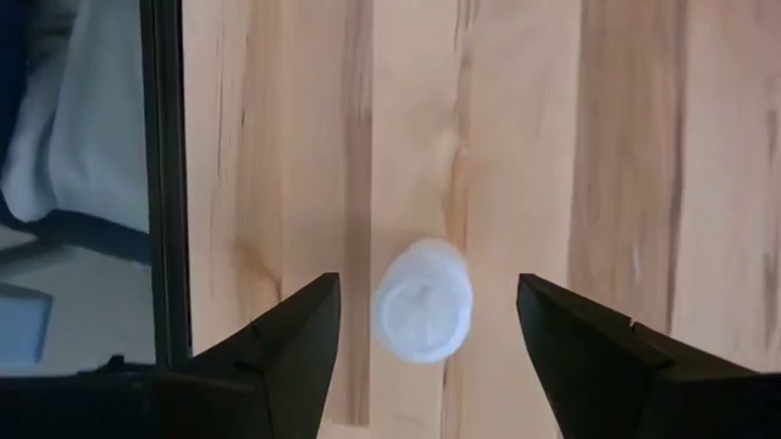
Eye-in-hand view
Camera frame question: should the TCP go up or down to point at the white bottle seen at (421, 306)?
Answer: down
